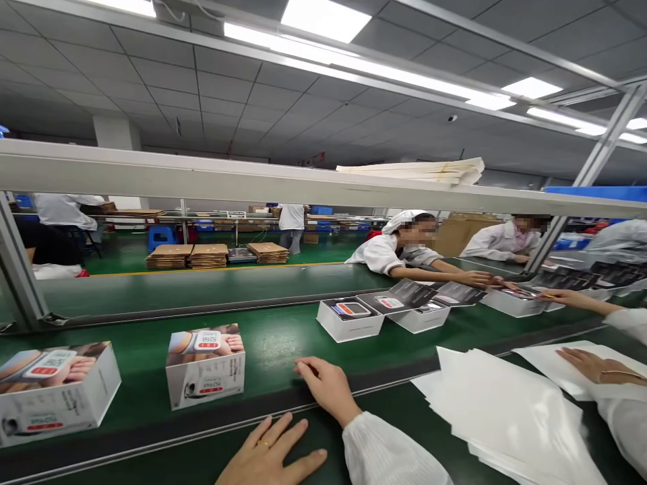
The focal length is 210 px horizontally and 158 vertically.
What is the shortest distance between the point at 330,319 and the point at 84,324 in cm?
64.4

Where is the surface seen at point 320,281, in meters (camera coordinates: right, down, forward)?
(-0.021, 0.281, 1.163)

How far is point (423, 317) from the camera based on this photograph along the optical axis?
66.5cm

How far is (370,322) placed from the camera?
603 mm

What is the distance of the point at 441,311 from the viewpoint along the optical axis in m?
0.705

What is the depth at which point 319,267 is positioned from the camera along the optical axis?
116.9 centimetres

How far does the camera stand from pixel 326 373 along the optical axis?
38.5 cm

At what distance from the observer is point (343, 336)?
1.885ft

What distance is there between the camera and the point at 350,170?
0.457 metres

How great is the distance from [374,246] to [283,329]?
2.729ft

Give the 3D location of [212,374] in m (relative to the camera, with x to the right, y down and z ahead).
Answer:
(-0.183, 0.294, 0.322)

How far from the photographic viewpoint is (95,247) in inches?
112.10

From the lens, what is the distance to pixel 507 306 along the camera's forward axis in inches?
36.46

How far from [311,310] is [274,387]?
276 millimetres

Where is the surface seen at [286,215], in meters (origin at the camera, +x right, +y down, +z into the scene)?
(-0.604, -0.584, 3.386)
